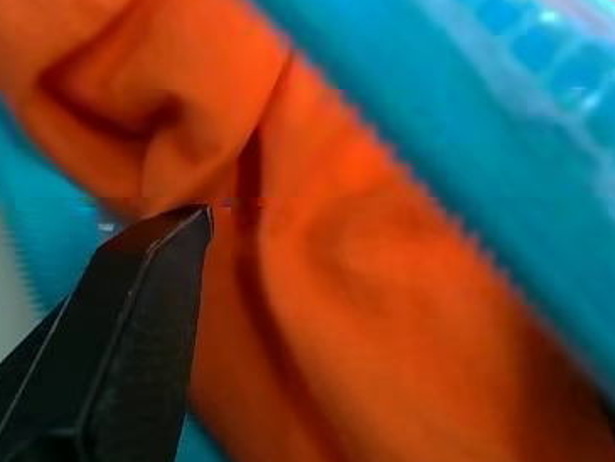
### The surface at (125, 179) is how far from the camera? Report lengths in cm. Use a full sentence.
Measured from the camera, the surface at (125, 179) is 10.5cm away.

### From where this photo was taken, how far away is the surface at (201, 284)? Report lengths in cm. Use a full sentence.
The surface at (201, 284) sits 9.6cm from the camera.

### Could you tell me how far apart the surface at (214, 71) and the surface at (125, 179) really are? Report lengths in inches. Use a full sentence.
distance from the surface at (214, 71) to the surface at (125, 179) is roughly 1.0in

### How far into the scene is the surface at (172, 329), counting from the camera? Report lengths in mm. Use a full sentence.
From where the picture was taken, the surface at (172, 329) is about 81mm away.

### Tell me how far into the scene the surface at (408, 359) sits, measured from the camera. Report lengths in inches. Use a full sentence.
The depth of the surface at (408, 359) is 3.5in.

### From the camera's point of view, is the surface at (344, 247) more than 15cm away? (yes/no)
No

